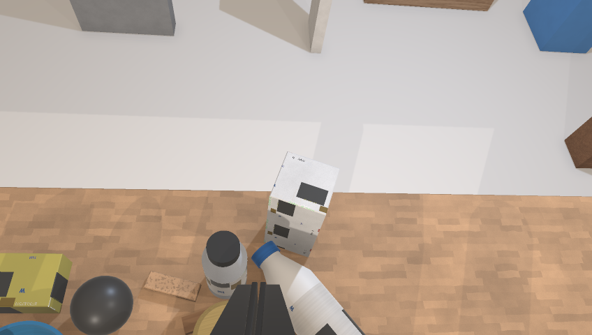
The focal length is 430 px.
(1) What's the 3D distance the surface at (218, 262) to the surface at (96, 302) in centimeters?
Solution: 12.4 centimetres
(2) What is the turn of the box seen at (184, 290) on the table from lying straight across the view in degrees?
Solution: 13 degrees
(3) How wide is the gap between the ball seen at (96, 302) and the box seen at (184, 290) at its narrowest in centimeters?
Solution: 1.6 centimetres
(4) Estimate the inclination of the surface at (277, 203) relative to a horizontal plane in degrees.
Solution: 90 degrees
